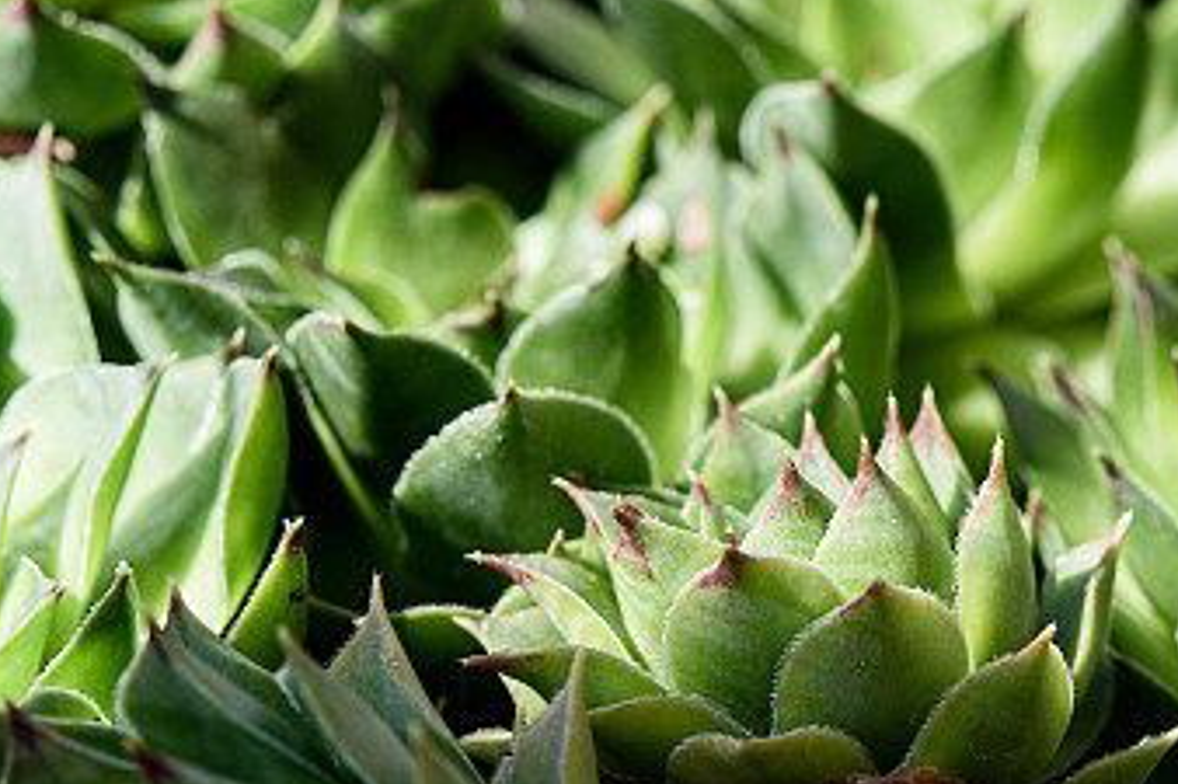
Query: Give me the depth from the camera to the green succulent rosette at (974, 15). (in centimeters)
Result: about 34.9 cm
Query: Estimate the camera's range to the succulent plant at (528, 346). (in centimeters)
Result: about 29.3 cm
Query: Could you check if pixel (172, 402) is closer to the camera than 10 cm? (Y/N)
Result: N
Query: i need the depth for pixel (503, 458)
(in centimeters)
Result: about 28.4 cm
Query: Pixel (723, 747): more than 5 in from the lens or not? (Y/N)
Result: Y
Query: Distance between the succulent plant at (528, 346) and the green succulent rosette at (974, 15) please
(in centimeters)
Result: about 7.4 cm
